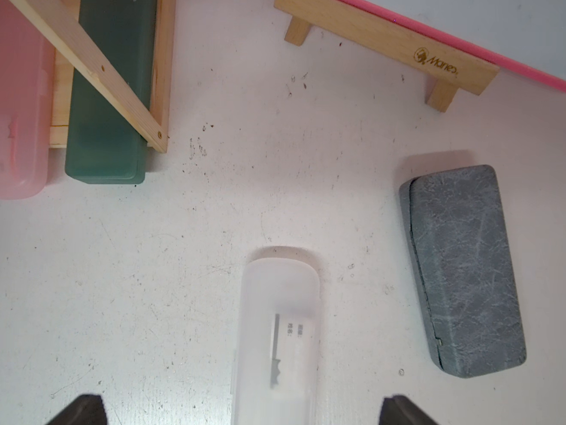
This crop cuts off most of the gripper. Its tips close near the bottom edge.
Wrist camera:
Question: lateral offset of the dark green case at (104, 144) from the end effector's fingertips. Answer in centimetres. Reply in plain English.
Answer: The sideways correction needed to align the end effector with the dark green case at (104, 144) is 13.6 centimetres left.

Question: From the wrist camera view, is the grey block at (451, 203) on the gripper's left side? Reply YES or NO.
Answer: NO

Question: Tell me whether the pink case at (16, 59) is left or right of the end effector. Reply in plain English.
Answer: With the gripper as reference, the pink case at (16, 59) sits to the left.

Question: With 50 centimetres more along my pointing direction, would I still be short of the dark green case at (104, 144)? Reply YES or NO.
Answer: NO

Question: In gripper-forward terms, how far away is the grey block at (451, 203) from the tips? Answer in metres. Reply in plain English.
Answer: In the pointing direction, the distance still to close between the jaws and the grey block at (451, 203) is 0.172 metres.

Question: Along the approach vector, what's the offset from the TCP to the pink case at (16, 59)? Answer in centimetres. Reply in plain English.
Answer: The pink case at (16, 59) lies ahead of the gripper tips, along the gripper axis, by 28.7 centimetres.

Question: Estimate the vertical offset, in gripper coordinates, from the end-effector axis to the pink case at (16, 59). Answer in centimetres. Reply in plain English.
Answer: In gripper coordinates, the vertical correction needed to align with the pink case at (16, 59) is 11.8 centimetres up.

